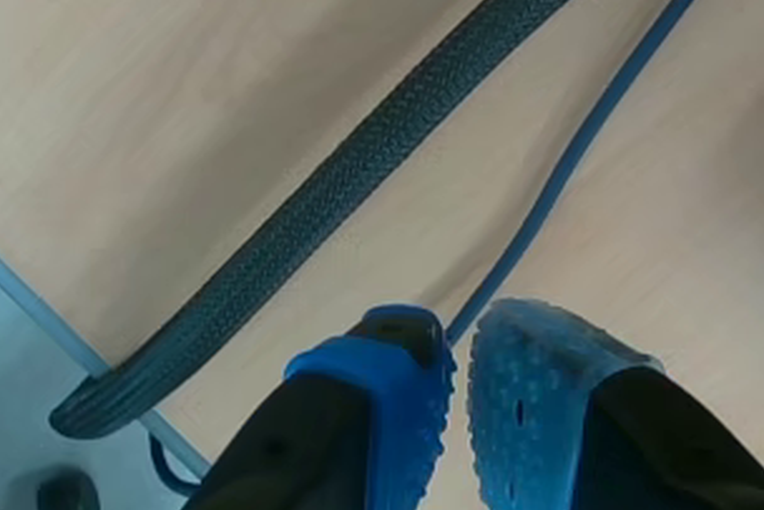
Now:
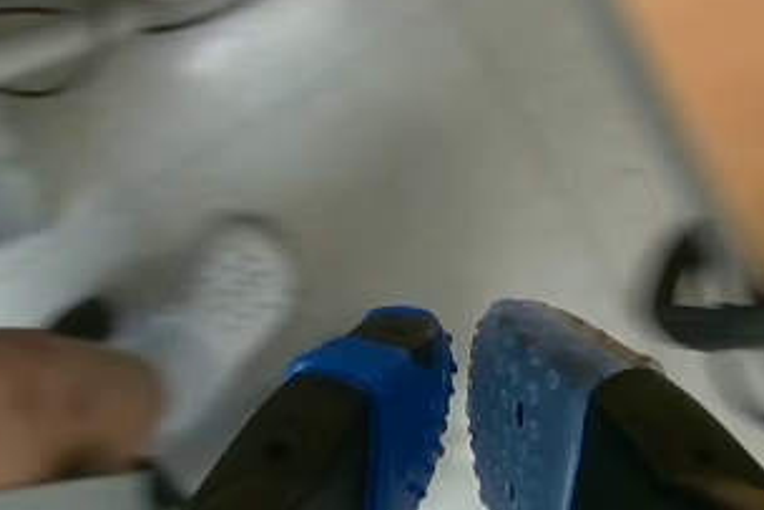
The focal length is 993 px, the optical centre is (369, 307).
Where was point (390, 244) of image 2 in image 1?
[54, 367]
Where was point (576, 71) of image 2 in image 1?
hidden
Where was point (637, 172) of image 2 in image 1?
hidden
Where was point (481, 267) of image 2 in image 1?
hidden
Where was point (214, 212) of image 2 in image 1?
out of view
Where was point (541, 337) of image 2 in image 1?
on the gripper
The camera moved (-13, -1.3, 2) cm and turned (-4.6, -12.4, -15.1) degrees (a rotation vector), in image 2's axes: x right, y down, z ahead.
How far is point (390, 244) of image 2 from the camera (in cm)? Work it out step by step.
Match in image 1: (54, 367)
Lens distortion: small
Corrected for the turn = (54, 367) rotated by (4.6, 12.4, 15.1) degrees = (282, 234)
Disparity in x = 282 - 390 = -108 px
Pixels from centre = 282 - 369 = -87 px
Depth = (focal length * move right - pixels from centre * move ahead) / disparity = (993 * (-13) - (-87) * 2) / (-108) = (-12909 - (-174)) / (-108) = -12735 / (-108) = 117.9 cm
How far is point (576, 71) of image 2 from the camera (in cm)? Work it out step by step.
Match in image 1: hidden, so can't triangulate
Estimated depth: about 102.5 cm
